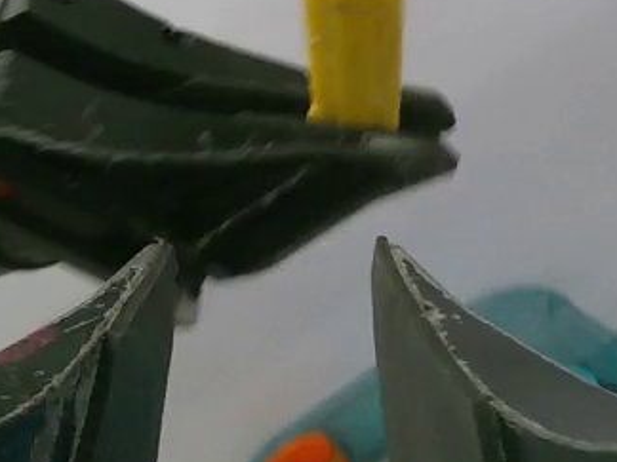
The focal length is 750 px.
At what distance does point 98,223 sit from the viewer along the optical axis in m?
0.200

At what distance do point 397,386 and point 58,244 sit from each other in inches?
4.53

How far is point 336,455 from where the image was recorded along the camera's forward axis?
27.44 inches

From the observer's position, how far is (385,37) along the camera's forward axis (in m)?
0.169

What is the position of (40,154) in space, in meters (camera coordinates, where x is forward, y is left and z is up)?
(0.180, 0.065, 0.019)

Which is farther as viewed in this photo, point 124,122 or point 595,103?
point 595,103

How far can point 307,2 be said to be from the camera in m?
0.161

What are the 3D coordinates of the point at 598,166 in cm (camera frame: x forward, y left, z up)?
(76.3, -29.7, 6.7)

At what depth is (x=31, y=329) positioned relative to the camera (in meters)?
0.706

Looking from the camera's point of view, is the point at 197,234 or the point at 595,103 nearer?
the point at 197,234

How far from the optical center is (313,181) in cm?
20.8

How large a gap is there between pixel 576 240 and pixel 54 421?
769mm

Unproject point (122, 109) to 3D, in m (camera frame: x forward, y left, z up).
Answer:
(0.190, 0.048, 0.032)

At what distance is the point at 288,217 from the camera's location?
0.220 metres

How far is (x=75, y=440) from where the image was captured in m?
0.079

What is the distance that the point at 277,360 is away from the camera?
0.760m

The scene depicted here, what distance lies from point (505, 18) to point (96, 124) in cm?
60.1

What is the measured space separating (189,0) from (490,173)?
33.7 cm

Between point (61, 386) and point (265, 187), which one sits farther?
point (265, 187)

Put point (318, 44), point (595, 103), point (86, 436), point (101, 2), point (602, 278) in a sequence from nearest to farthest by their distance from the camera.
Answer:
1. point (86, 436)
2. point (318, 44)
3. point (101, 2)
4. point (595, 103)
5. point (602, 278)

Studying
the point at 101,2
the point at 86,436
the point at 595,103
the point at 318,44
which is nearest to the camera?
the point at 86,436

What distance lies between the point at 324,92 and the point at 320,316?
1.903 feet

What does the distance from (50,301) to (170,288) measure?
597 mm
